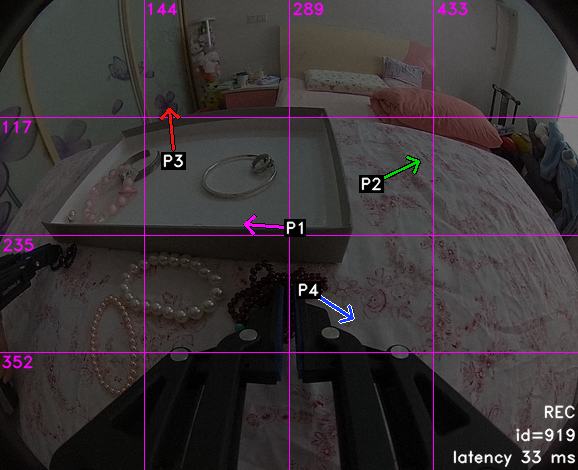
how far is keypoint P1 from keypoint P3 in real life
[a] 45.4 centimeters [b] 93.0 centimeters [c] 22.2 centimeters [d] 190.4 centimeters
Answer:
[d] 190.4 centimeters
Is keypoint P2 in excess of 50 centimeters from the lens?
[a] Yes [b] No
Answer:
[b] No
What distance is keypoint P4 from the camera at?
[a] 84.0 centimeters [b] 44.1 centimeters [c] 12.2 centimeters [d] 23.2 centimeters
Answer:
[c] 12.2 centimeters
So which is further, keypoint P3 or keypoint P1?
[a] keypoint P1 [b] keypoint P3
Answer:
[b] keypoint P3
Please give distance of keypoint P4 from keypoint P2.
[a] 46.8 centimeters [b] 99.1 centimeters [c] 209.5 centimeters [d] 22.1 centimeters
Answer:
[d] 22.1 centimeters
